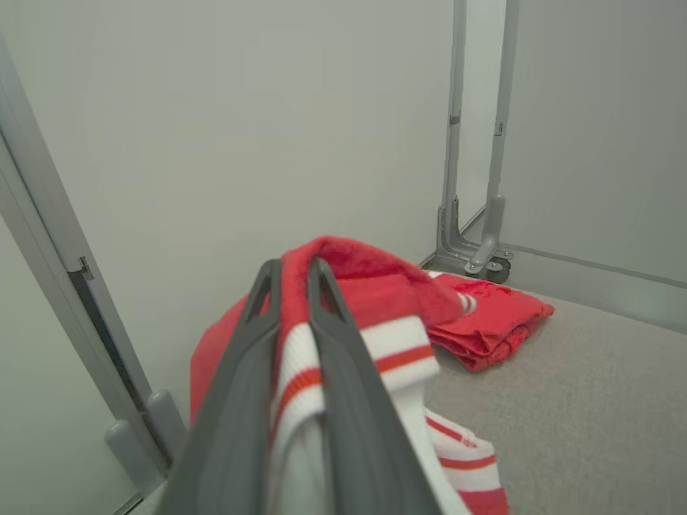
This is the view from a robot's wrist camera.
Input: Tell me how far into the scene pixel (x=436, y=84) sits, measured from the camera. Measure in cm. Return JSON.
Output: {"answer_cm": 89.4}
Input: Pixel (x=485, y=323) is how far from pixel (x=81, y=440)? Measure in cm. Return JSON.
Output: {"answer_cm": 55.6}
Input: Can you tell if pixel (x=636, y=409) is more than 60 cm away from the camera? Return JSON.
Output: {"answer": false}
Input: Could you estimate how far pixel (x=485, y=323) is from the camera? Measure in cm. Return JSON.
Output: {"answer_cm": 38.0}
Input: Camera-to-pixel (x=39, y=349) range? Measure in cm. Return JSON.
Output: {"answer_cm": 38.3}
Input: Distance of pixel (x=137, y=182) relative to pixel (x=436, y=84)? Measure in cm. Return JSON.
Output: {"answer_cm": 76.7}
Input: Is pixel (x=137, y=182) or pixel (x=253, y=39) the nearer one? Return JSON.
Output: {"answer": "pixel (x=137, y=182)"}
